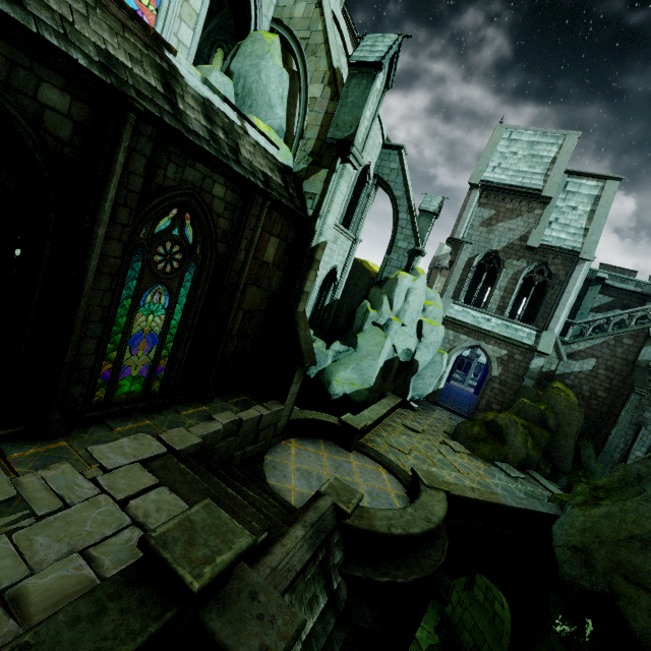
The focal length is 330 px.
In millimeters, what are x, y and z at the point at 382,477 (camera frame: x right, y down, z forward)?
(2013, 5325, 11398)

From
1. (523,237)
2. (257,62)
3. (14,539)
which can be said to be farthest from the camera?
(523,237)

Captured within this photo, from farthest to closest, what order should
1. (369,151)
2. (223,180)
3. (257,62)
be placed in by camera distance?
(369,151) → (257,62) → (223,180)

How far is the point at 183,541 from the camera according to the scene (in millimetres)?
3637

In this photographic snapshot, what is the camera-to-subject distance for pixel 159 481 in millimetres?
5535

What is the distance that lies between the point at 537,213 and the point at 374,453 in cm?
2022

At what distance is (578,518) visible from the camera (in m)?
10.0

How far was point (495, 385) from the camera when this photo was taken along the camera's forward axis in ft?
73.2

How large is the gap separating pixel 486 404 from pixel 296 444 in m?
16.4

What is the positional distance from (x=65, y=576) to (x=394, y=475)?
32.9 feet

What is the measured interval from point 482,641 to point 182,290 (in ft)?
59.3

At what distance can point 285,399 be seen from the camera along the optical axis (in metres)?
10.3

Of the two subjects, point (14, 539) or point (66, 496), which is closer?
point (14, 539)

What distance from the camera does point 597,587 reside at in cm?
848

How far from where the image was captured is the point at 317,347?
20.0 meters

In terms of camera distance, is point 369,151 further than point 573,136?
No

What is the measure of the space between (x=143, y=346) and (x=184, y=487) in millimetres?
4895

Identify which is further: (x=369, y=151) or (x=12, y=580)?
(x=369, y=151)

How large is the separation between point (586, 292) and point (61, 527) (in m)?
29.8

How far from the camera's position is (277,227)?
9.27 meters

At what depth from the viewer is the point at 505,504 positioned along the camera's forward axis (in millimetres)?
11031

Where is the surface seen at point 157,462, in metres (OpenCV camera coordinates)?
(-3.12, 2.53, 6.02)

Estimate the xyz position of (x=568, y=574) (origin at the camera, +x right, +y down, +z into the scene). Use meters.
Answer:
(6.81, 6.98, 9.14)
